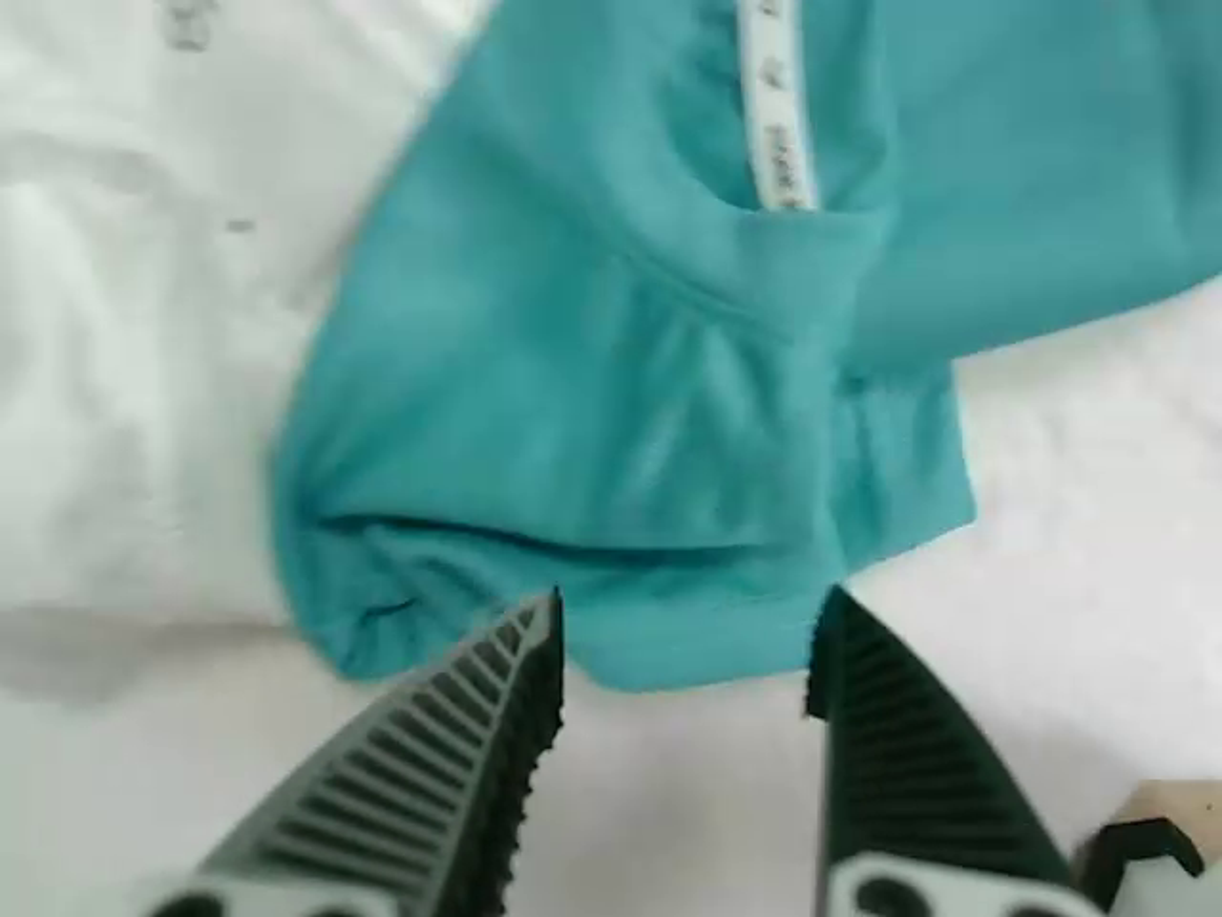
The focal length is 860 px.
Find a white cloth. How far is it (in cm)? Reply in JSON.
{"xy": [115, 287], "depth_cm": 18.1}
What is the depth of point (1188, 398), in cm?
16.9
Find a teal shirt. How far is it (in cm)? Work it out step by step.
Pixel: (631, 383)
Edges: (746, 98), (746, 675)
Apparent size = 675 - 98 = 577 px
Physical size ≈ 12.5 cm
Distance from the camera = focal length × physical size / apparent size = 860 × 12.5 / 577 = 18.6 cm
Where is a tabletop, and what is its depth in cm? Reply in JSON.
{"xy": [1070, 554], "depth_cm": 18.0}
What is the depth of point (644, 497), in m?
0.18
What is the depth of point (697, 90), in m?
0.18
